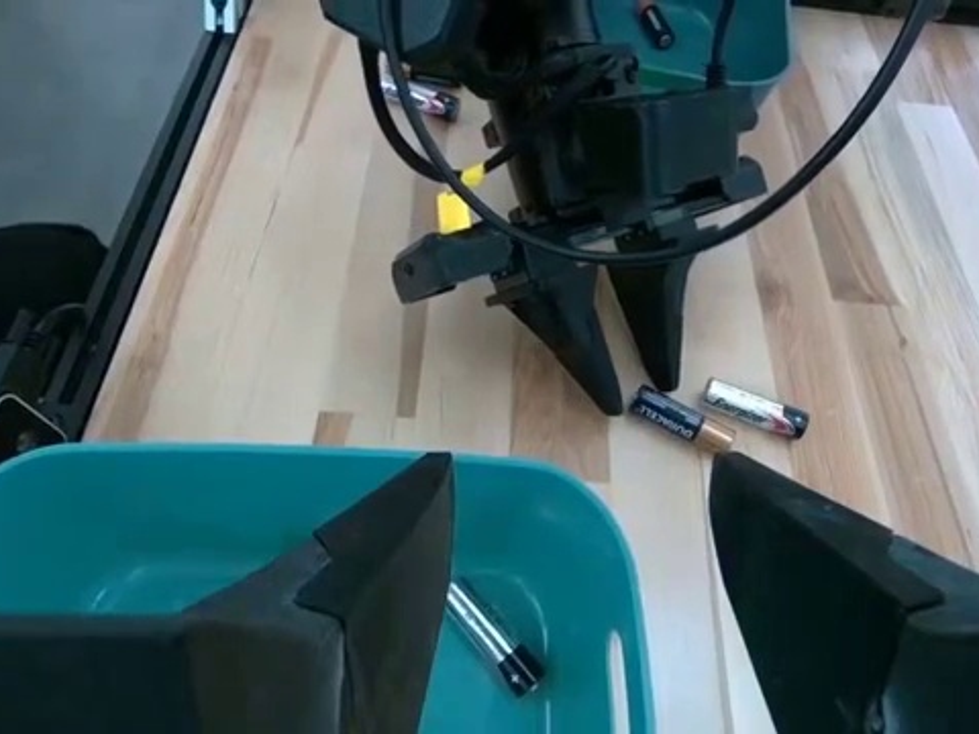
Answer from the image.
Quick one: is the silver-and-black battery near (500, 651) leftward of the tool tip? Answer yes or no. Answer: Yes
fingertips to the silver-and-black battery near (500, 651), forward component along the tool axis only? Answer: 9.7 centimetres
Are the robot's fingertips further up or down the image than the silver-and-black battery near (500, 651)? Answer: Up
